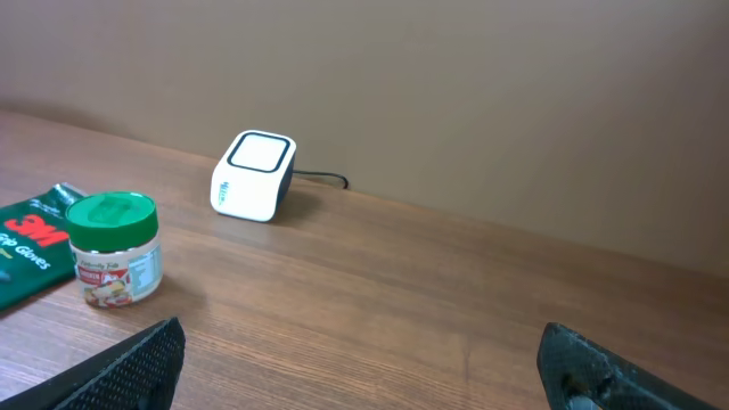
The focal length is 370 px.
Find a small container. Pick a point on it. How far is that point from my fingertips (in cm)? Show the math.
Where the fingertips would meet: pixel (360, 339), depth: about 9.5 cm
Small container: pixel (112, 227), depth: about 29.2 cm
Forward = object depth - fingertip depth = 29.2 - 9.5 = 19.7 cm
Right of the fingertips: about -19.8 cm
Down from the fingertips: about -1.6 cm
Distance = sqrt(forward^2 + right^2 + down^2) = sqrt(19.7^2 + (-19.8)^2 + (-1.6)^2) = 28.0 cm
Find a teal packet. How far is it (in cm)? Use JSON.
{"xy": [37, 262], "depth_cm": 33.4}
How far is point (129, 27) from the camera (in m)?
0.602
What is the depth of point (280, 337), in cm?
32.6
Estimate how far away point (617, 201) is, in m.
0.570
